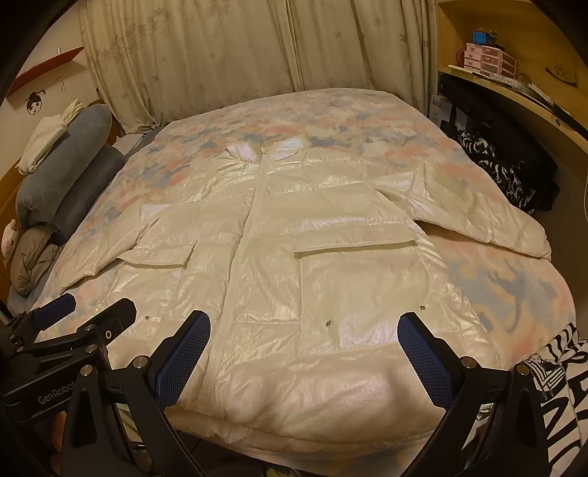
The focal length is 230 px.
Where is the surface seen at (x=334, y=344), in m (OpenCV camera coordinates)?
(0.045, 0.114, 0.246)

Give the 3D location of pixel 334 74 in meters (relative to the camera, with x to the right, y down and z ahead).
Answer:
(0.276, -1.271, 1.255)

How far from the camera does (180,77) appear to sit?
3.987ft

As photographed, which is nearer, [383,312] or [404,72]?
[383,312]

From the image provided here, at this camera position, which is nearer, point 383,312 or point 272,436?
point 272,436

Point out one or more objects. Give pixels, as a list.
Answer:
- zebra-print fabric (551, 371)

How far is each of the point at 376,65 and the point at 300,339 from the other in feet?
5.74

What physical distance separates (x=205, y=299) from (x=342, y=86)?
170.2 cm

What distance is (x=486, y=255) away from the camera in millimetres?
319

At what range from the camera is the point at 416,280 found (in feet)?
0.94

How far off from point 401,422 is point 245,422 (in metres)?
0.18

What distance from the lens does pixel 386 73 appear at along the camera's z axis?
113.9 cm

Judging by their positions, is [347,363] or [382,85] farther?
[382,85]

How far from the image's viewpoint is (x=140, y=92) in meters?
1.23

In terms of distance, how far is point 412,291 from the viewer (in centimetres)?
27.6

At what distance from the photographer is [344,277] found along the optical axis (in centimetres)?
30.4

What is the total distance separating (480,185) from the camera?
445 millimetres

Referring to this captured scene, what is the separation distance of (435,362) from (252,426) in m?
0.23
